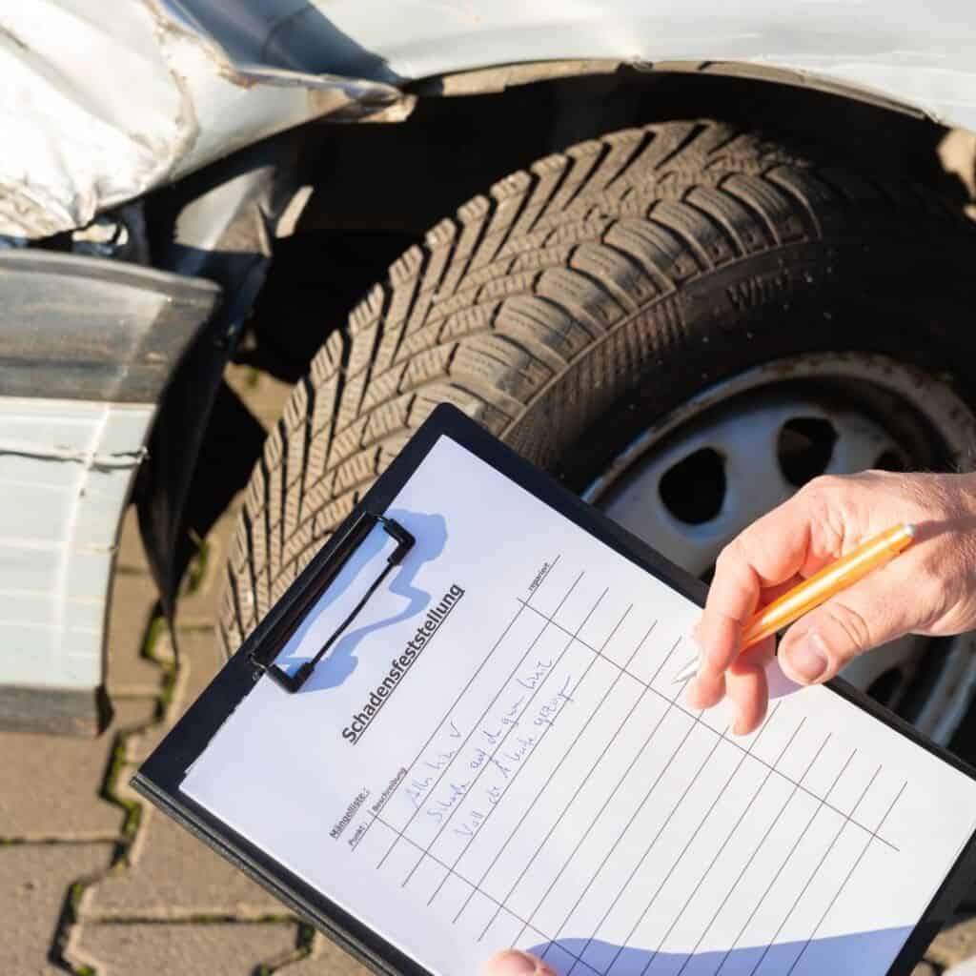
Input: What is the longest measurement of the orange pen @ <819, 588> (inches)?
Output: 5.1 in.
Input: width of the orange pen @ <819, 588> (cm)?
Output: 1.2 cm.
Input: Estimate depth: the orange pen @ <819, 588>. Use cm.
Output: 90.7 cm.
